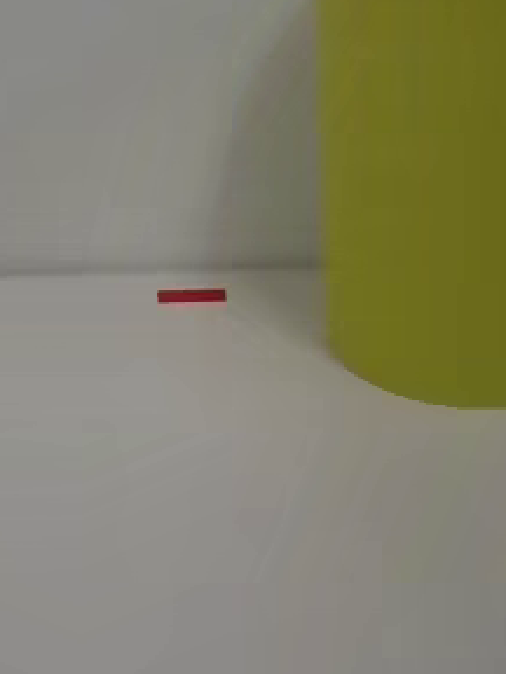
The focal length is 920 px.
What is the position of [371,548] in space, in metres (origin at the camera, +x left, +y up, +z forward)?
(-0.052, -0.094, 0.404)

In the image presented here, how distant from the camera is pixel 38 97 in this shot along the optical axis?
1.949ft

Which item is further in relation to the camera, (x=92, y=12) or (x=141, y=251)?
(x=141, y=251)

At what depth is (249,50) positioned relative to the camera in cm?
59.2

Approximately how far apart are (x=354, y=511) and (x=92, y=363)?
19.6cm

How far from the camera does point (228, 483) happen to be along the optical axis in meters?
0.444

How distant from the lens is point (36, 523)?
1.355ft

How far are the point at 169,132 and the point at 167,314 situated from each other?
4.68 inches

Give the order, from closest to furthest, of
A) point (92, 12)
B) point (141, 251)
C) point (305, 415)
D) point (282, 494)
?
point (282, 494) < point (305, 415) < point (92, 12) < point (141, 251)

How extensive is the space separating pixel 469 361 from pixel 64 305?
0.267 metres

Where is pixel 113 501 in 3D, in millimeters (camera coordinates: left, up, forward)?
(66, -78, 428)

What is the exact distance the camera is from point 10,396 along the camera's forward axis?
510 millimetres

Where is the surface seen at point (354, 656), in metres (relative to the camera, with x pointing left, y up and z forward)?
(-0.039, -0.123, 0.346)

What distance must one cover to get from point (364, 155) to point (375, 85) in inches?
1.42

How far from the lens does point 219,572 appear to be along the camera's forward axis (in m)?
0.387

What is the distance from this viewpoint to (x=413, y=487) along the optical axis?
1.453 ft

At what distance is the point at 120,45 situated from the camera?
22.99 inches

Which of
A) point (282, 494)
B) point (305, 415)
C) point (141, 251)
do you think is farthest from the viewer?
point (141, 251)

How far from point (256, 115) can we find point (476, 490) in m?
0.294

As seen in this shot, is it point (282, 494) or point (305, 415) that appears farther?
point (305, 415)

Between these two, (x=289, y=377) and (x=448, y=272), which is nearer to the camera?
(x=448, y=272)

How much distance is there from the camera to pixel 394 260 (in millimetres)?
479

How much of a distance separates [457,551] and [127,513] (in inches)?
5.91
